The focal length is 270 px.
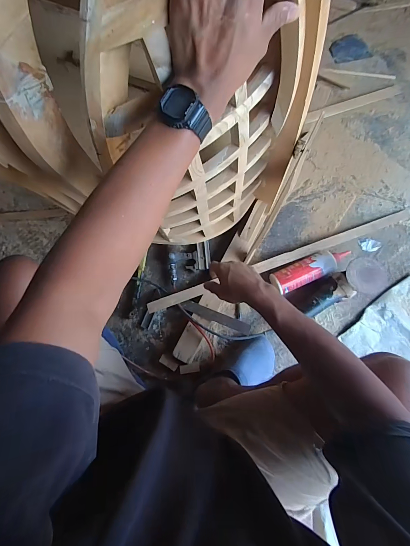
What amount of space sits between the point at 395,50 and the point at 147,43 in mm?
1184

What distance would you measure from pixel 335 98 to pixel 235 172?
0.71 metres

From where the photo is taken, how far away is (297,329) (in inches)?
16.92

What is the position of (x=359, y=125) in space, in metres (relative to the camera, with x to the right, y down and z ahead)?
(0.525, -0.508, 0.903)

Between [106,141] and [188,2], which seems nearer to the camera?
[188,2]

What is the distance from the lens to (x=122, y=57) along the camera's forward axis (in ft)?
0.85

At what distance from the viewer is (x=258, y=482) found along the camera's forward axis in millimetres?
348

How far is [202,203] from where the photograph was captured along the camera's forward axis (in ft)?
1.70

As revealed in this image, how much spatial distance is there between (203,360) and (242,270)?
1.256 feet

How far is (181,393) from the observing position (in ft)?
2.15

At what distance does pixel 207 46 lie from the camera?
232 millimetres

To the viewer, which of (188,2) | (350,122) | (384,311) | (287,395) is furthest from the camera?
(350,122)

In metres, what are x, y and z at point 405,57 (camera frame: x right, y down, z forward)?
(0.723, -0.785, 0.938)

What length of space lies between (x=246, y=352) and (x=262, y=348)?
0.148 ft

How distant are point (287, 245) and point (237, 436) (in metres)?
0.54

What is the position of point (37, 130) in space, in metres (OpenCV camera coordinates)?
(-0.201, -0.172, 0.304)

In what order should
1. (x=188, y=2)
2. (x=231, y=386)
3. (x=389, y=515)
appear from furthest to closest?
(x=231, y=386), (x=389, y=515), (x=188, y=2)

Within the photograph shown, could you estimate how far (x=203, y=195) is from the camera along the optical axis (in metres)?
0.48

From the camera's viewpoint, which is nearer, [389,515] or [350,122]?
[389,515]

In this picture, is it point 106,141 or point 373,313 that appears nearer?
point 106,141

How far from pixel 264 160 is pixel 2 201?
85.0 cm

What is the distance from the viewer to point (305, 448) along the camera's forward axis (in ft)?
1.45

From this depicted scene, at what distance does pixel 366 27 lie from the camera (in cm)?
95.6
